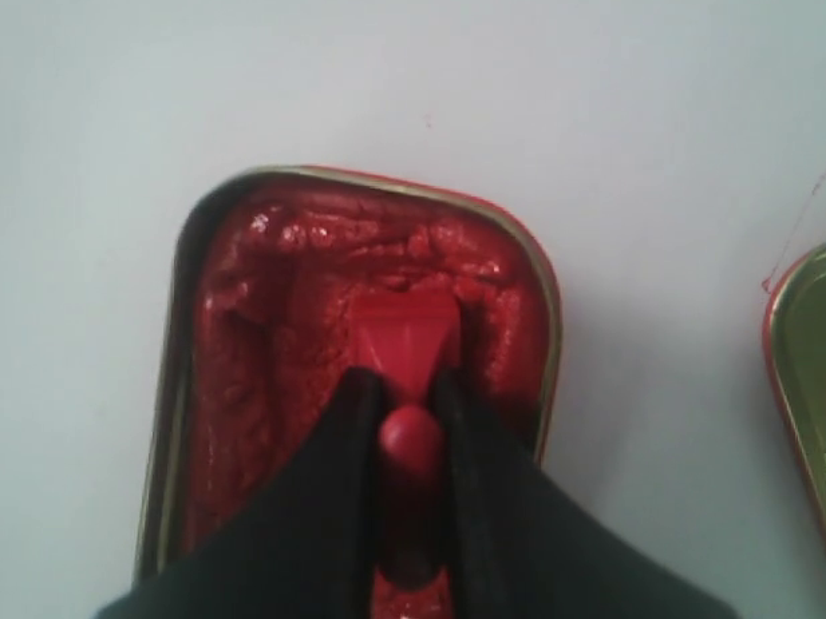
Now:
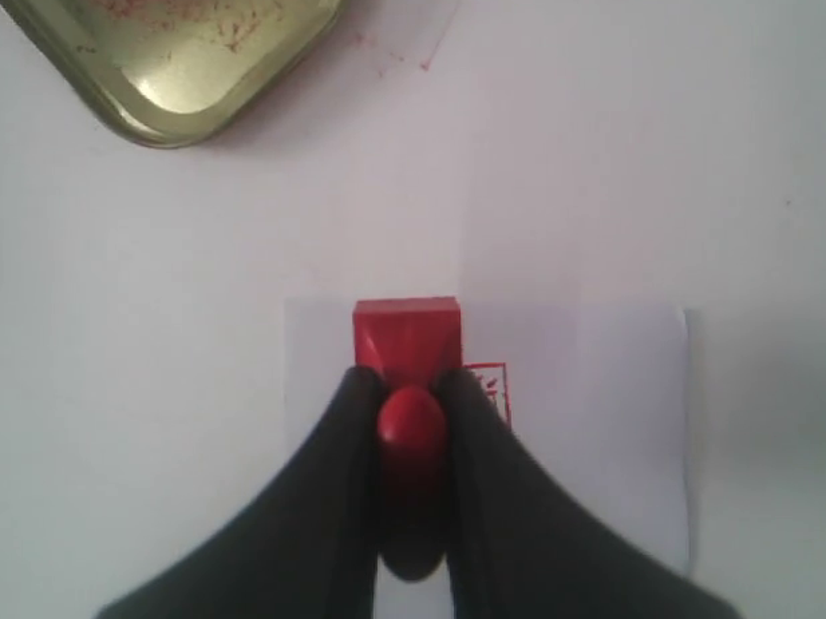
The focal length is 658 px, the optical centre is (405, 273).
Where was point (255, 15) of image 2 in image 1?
out of view
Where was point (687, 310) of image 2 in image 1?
out of view
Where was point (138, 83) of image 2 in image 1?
out of view
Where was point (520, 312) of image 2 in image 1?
out of view
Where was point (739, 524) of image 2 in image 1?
out of view
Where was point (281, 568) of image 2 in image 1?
on the gripper
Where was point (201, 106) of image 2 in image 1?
out of view
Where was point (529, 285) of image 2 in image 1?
out of view
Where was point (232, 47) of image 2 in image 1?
out of view
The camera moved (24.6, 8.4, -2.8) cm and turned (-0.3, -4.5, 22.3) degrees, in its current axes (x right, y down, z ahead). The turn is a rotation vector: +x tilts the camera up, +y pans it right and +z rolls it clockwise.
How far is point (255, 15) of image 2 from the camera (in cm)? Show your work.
Match in image 1: out of view, so can't triangulate
Estimated depth ≈ 18.8 cm
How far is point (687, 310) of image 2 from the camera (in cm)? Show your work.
Match in image 1: out of view, so can't triangulate
Estimated depth ≈ 17.9 cm
